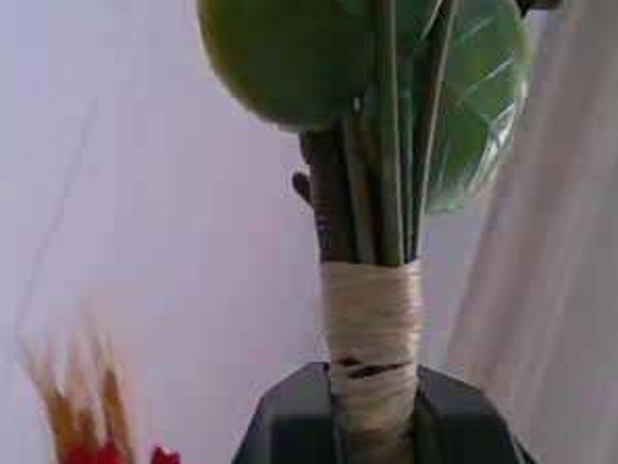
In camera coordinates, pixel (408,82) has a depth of 8.1 cm.
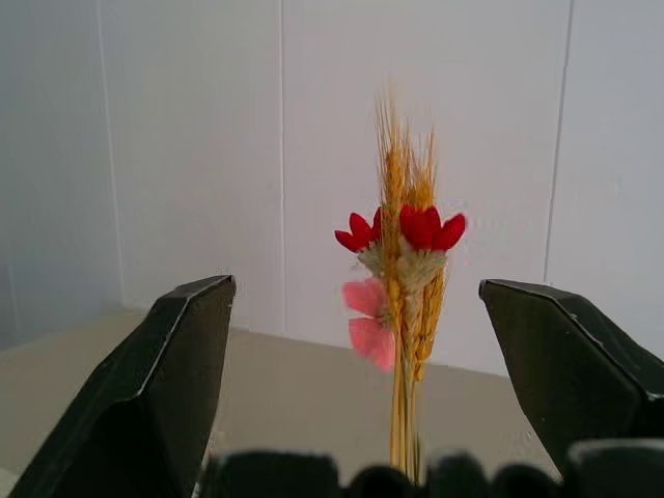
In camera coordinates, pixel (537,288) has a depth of 8.6 cm.
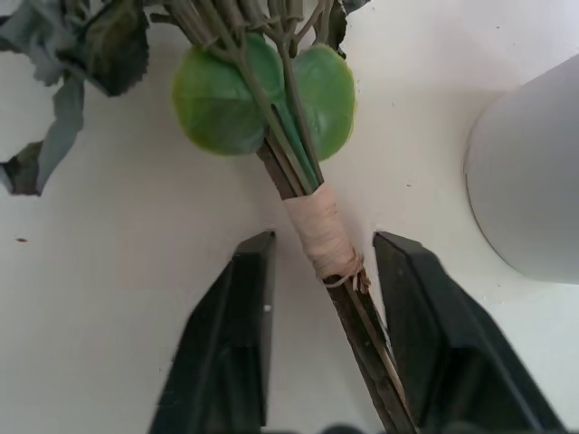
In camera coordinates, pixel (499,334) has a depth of 6.8 cm.
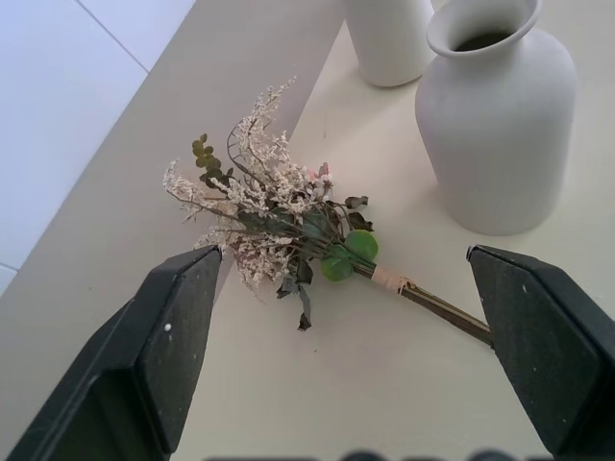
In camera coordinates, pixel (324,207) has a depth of 28.3 cm.
